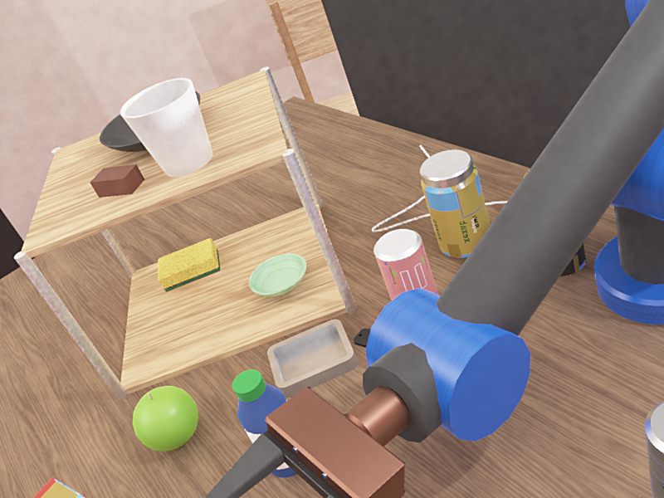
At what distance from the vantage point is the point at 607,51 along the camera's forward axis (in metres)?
1.002

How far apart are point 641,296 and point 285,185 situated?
65.4 centimetres

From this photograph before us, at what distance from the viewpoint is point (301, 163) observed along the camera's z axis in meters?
1.093

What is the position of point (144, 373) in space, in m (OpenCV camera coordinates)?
(-0.246, 0.164, 0.941)

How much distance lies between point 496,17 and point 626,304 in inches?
22.50

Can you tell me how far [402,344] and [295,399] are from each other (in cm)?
10.5

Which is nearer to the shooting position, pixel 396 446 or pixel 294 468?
pixel 294 468

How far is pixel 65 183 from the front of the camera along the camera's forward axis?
91.4 centimetres

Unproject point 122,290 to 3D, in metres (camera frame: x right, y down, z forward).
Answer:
(-0.331, 0.065, 1.136)

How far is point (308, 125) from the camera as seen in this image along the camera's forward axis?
1.392 meters

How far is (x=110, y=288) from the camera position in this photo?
3.777 feet

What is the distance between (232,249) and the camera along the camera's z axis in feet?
3.644

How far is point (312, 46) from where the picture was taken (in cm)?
228.5

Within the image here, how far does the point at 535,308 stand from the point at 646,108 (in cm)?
19.8

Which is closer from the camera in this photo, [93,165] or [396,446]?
[396,446]

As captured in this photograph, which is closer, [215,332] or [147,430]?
[147,430]

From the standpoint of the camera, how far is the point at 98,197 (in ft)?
2.791

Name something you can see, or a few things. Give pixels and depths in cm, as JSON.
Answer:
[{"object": "block", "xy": [117, 181], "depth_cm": 82.1}, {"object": "sponge", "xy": [188, 265], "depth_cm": 106.3}, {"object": "bowl", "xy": [277, 275], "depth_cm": 101.2}, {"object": "cup", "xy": [170, 126], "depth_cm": 77.8}]
